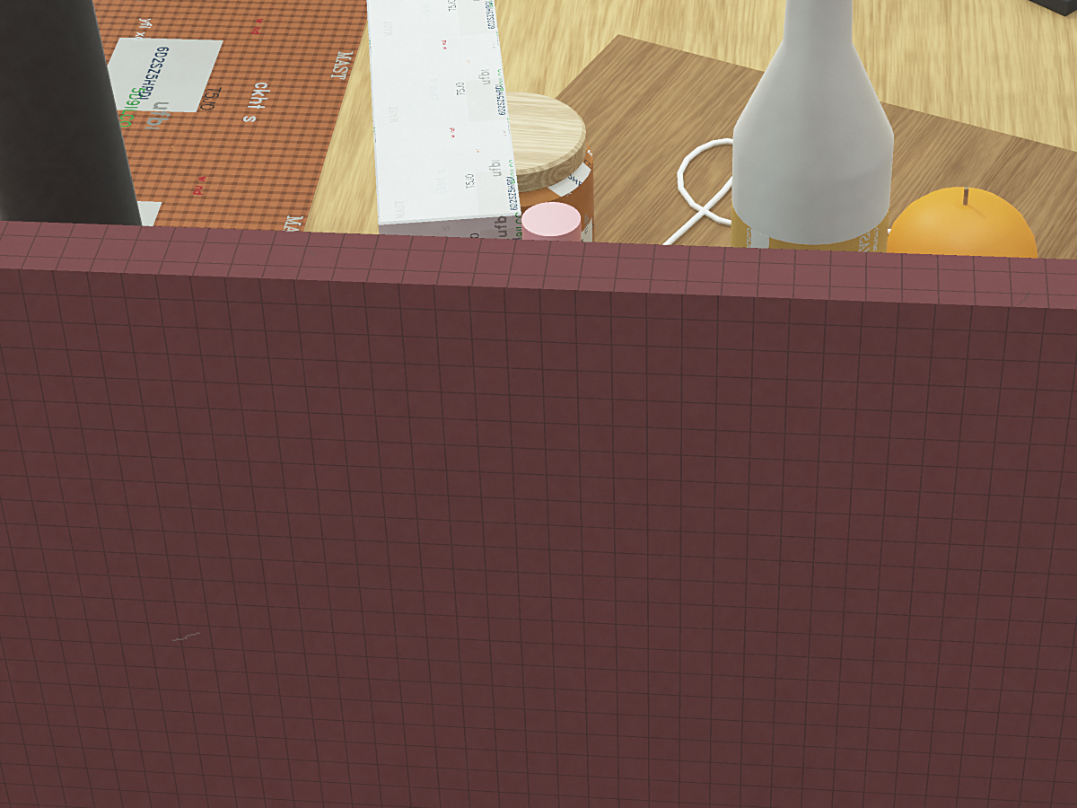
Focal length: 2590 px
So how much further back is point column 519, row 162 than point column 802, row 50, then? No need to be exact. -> 0.2 meters
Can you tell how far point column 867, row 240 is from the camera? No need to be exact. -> 1.2 meters
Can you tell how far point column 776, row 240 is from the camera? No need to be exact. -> 1.2 meters
